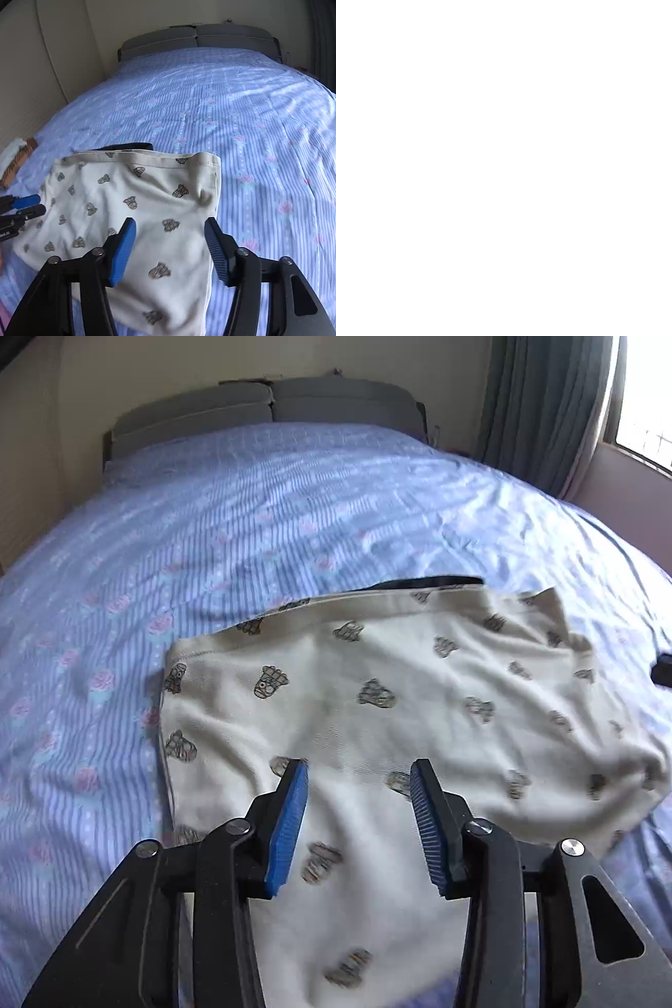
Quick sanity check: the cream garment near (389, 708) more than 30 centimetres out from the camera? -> no
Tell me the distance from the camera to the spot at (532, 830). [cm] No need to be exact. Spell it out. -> fourteen centimetres
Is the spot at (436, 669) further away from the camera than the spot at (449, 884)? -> yes
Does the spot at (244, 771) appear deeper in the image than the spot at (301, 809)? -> yes
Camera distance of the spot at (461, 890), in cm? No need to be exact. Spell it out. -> six centimetres
